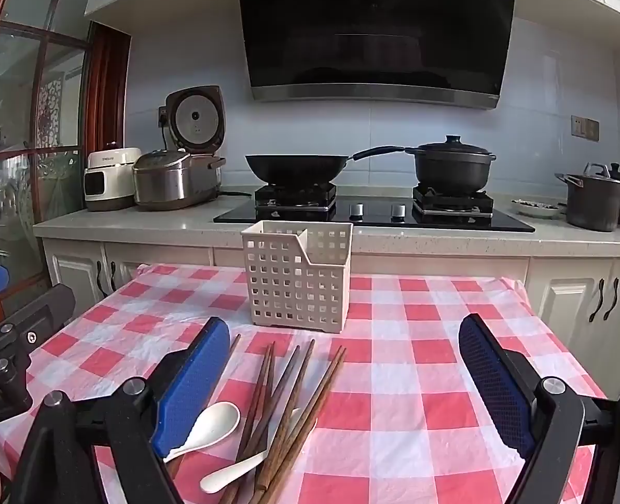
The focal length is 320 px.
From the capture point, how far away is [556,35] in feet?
2.72

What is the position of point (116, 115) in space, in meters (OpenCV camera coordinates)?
(-0.943, -0.626, 1.229)

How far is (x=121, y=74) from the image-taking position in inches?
46.48

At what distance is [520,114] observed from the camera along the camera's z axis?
3.256ft

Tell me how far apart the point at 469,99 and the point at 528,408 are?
3.832 ft

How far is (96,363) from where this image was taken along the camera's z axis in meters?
0.36

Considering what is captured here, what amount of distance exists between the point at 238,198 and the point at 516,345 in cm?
99.7

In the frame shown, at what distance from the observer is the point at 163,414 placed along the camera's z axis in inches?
2.68

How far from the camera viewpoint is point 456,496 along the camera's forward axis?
18.6 cm

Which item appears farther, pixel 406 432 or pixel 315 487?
pixel 406 432

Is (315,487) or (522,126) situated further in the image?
(522,126)

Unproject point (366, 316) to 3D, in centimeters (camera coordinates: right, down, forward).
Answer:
(9.0, 10.5, 50.3)

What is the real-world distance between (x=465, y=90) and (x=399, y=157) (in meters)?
0.36

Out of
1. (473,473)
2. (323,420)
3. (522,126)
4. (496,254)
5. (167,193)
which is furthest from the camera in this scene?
(522,126)

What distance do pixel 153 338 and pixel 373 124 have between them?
3.372 feet

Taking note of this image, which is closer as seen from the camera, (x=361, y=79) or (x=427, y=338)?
(x=427, y=338)

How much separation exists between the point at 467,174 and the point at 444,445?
708mm

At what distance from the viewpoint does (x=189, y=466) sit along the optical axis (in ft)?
0.75

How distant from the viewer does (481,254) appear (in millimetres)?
605

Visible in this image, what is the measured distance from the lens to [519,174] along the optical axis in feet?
3.50

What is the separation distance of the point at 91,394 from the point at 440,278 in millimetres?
655

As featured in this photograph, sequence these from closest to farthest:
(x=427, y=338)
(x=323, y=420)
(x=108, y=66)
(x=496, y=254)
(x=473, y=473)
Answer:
(x=473, y=473) < (x=323, y=420) < (x=427, y=338) < (x=496, y=254) < (x=108, y=66)

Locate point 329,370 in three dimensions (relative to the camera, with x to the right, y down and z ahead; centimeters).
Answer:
(2.1, 14.2, 36.4)
